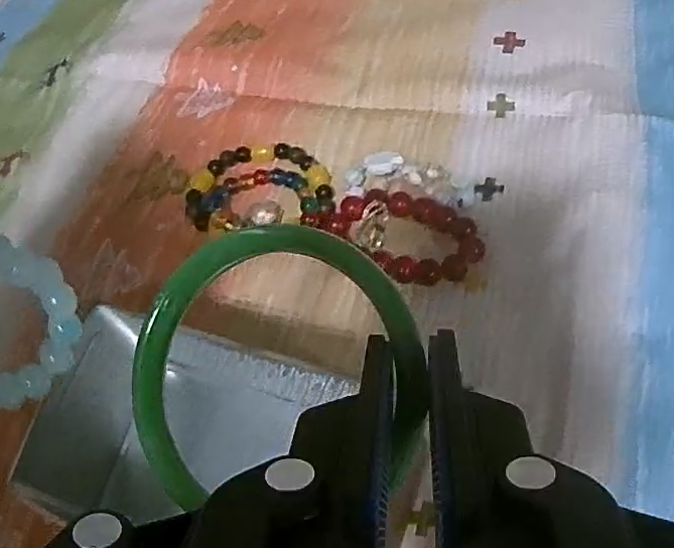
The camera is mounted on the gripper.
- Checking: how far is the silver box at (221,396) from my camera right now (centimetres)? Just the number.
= 27.7
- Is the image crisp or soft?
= Soft
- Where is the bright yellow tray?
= The tray is silver-grey, at lower left
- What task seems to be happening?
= Picking up or placing a bangle
